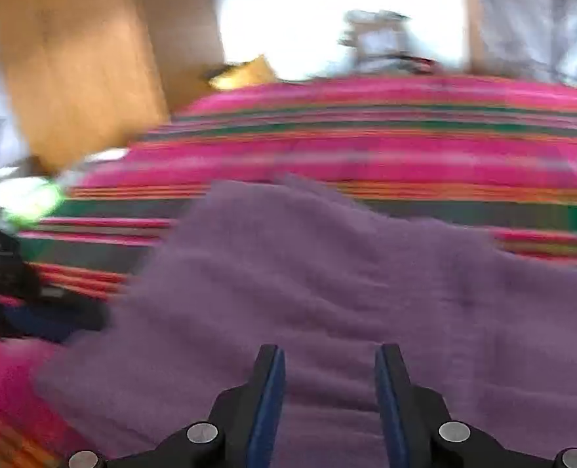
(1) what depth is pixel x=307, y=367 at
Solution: approx. 16.1 centimetres
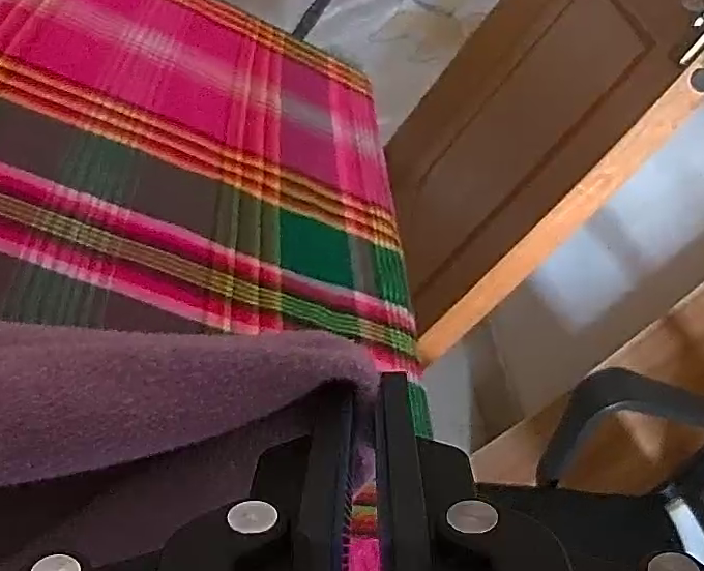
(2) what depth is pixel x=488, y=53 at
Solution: approx. 144.4 centimetres
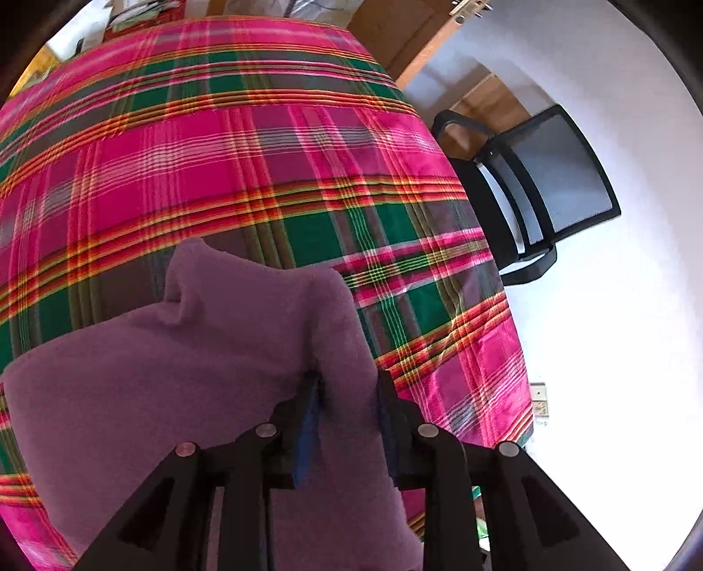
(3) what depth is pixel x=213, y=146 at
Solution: approx. 16.5 centimetres
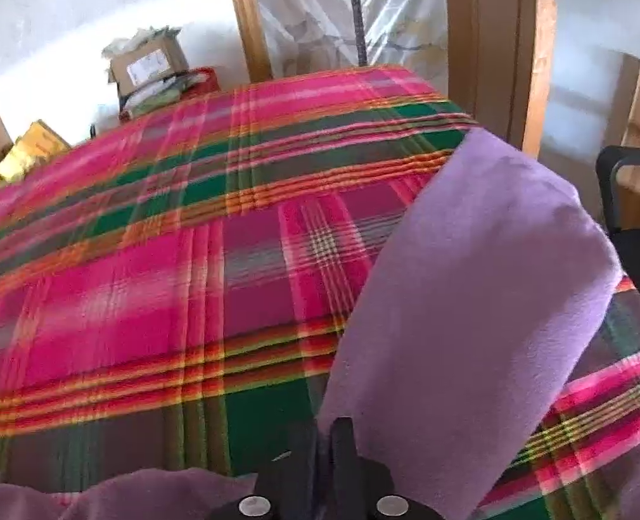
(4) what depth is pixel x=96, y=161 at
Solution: approx. 40.6 centimetres
